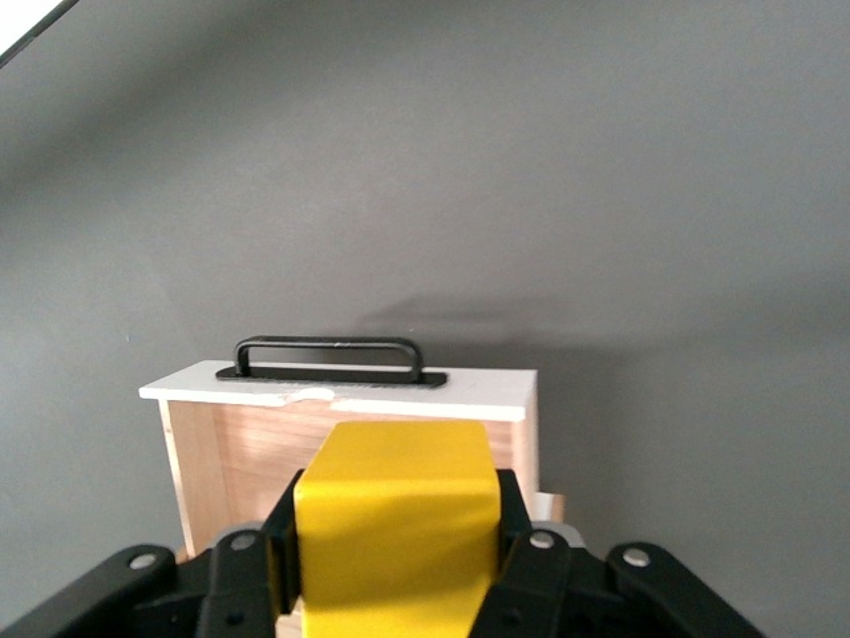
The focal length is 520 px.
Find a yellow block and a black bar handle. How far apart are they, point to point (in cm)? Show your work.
Yellow block: at (396, 499), depth ~ 11.9 cm
Black bar handle: at (405, 346), depth ~ 38.8 cm
Difference across the image ~ 2.4 cm
Depth difference = 38.8 - 11.9 = 26.9 cm
Straight-line distance = sqrt(difference across the image**2 + depth difference**2) = sqrt(2.4**2 + 26.9**2) = 27.0 cm
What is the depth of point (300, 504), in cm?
12.0
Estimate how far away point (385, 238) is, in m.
0.51
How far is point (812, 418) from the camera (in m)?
0.45
